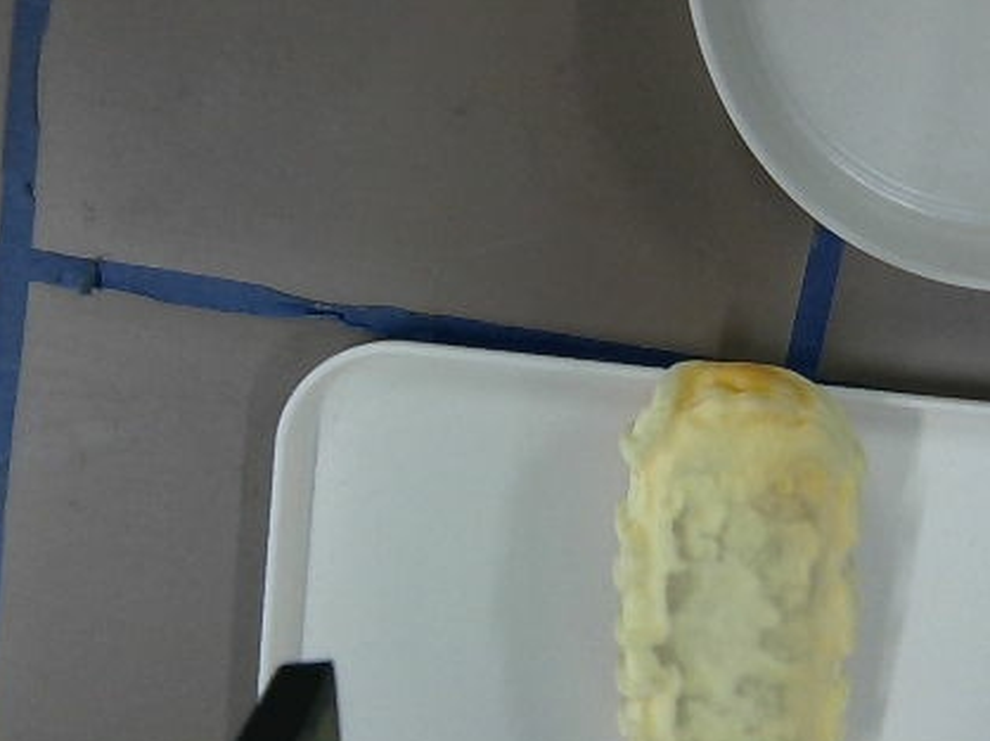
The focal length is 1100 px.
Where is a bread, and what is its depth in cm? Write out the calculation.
Pixel: (747, 460)
Opposite edges: (621, 601), (853, 615)
Size in pixels = √((853 - 621)² + (615 - 601)²) = 232 px
True size ≈ 6.4 cm
Distance from the camera = focal length × true size / size in pixels = 1100 × 6.4 / 232 = 30.3 cm
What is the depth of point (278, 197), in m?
0.32
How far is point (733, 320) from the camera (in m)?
0.34
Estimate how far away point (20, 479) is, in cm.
33.6
